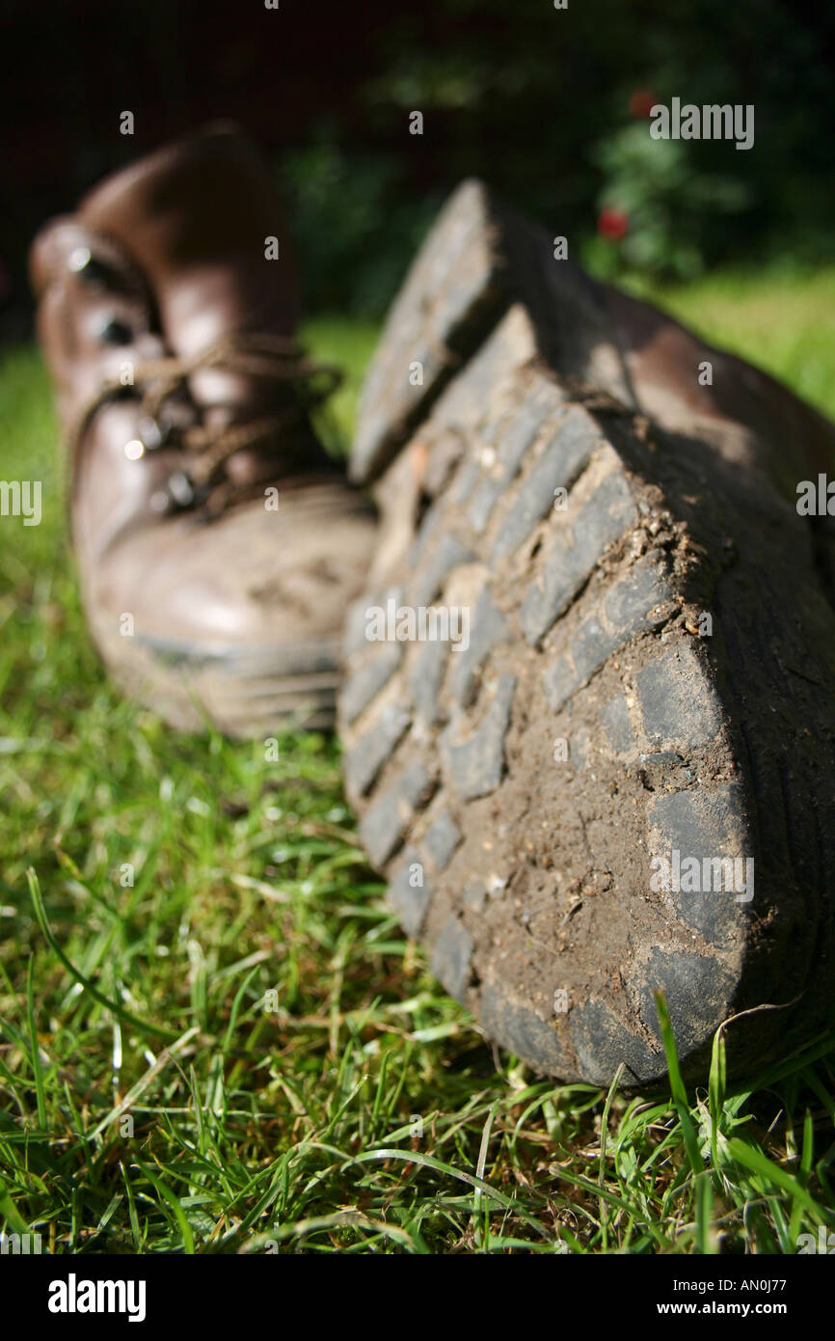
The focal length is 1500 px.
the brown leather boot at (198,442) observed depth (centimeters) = 54
